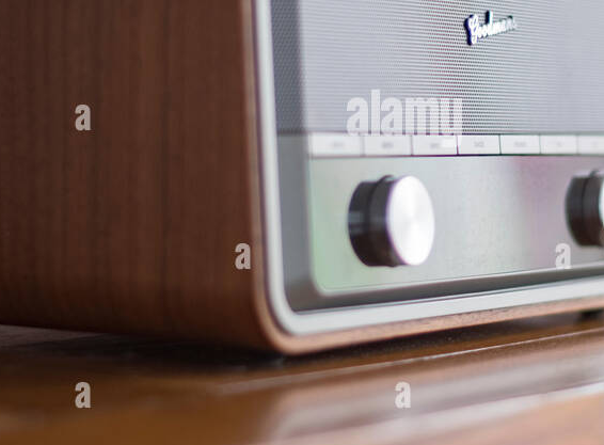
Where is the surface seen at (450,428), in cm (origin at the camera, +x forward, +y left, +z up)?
(42, -5, -7)

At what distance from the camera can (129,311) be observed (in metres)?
0.52

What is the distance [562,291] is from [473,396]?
0.64 ft

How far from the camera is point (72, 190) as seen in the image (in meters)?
0.53

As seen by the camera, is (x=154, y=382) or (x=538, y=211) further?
(x=538, y=211)

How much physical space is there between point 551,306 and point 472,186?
90 millimetres

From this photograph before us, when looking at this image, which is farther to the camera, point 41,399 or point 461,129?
point 461,129

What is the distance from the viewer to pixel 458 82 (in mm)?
580

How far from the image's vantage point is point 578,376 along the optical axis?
502 millimetres

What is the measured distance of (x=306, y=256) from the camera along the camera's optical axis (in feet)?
1.66

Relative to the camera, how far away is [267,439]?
39 centimetres

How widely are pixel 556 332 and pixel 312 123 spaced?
201mm

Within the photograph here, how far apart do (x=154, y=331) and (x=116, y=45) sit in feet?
0.38

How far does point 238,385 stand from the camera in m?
0.48

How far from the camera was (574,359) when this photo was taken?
1.81 ft

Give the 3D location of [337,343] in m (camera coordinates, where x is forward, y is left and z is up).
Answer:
(0.52, -0.01, -0.05)

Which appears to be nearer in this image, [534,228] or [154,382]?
[154,382]

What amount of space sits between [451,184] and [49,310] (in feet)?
0.60

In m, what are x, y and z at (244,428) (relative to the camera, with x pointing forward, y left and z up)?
(0.40, 0.02, -0.06)

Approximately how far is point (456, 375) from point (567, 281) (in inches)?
6.3

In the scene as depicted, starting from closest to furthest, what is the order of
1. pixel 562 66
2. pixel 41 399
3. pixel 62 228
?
pixel 41 399 < pixel 62 228 < pixel 562 66

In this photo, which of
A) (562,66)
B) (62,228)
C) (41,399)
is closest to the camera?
(41,399)

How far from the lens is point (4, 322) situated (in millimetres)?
567
